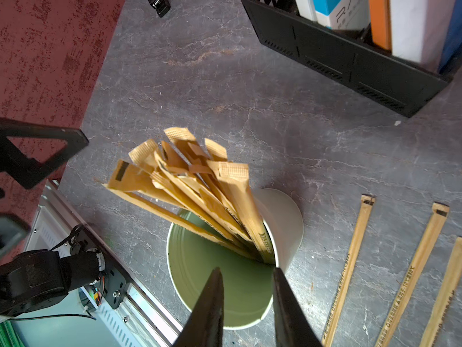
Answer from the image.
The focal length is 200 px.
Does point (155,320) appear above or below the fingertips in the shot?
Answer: below
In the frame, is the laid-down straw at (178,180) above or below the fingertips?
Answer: above
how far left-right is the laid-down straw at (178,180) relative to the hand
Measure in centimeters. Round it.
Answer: 4 centimeters to the left
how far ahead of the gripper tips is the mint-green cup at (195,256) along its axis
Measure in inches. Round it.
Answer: 3 inches
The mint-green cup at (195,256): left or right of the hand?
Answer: left
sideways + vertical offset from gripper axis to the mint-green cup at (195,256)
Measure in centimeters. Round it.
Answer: 6 centimeters to the left; 7 centimeters down
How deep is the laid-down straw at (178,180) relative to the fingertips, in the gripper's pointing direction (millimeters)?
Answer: 32 millimeters
